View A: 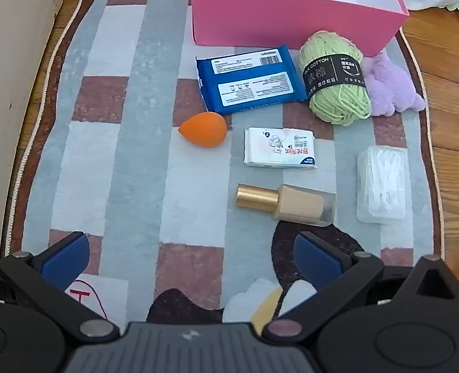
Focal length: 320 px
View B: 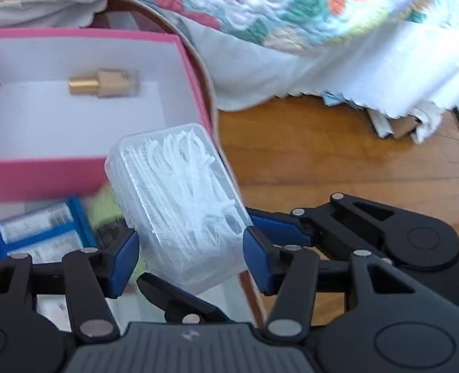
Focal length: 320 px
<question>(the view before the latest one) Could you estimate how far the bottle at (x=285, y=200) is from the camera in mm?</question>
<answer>330</answer>
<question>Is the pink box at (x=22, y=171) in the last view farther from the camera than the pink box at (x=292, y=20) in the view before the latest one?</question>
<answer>No</answer>
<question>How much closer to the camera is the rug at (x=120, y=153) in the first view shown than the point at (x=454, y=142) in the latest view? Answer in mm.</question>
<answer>919</answer>
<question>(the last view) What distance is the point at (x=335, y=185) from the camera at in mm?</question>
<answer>641</answer>
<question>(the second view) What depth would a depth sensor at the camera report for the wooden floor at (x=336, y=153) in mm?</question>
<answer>691</answer>
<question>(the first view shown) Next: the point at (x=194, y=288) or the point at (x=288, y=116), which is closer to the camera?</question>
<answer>point at (x=194, y=288)</answer>
